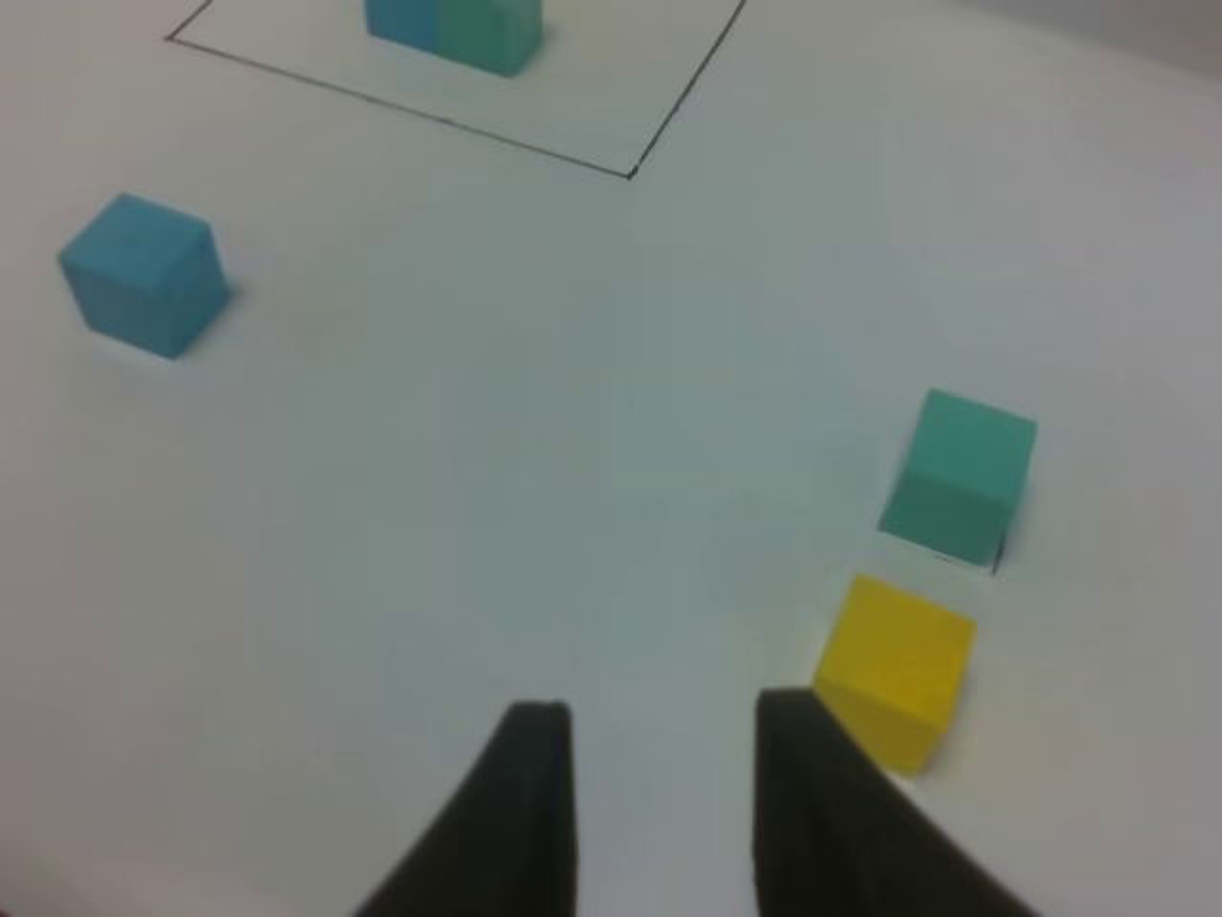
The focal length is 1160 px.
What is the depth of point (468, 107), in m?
0.572
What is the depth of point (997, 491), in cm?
40.3
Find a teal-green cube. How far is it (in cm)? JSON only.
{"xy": [951, 505], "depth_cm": 41.1}
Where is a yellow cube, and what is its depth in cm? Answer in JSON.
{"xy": [892, 663], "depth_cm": 36.1}
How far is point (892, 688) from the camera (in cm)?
35.6
